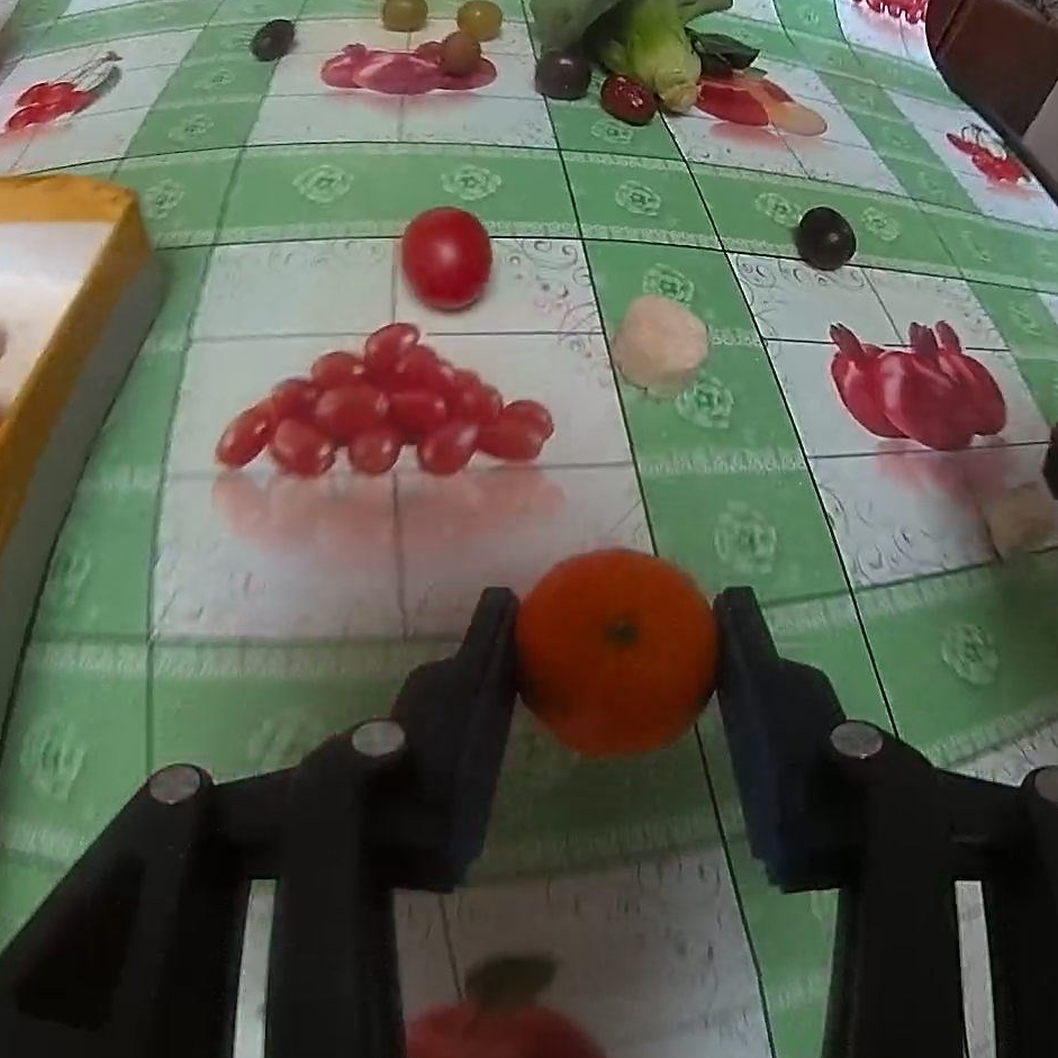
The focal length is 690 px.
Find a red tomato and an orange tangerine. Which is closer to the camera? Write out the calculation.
Red tomato: pixel (448, 259), depth ≈ 19.8 cm
Orange tangerine: pixel (620, 652), depth ≈ 9.7 cm
Compare the depths: 9.7 < 19.8
Answer: orange tangerine
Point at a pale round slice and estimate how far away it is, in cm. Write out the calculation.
Position in the image: (659, 343)
Edges: (618, 323), (702, 368)
Span in the image = sqrt((702 - 618)^2 + (368 - 323)^2) = 95 px
Real span ≈ 2.8 cm
Depth = focal length * real span / span in the image = 690 * 2.8 / 95 = 20.3 cm
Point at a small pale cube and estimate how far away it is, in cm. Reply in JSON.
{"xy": [1019, 523], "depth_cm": 21.5}
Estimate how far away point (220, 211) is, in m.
0.218
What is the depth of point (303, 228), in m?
0.222
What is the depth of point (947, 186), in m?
0.358
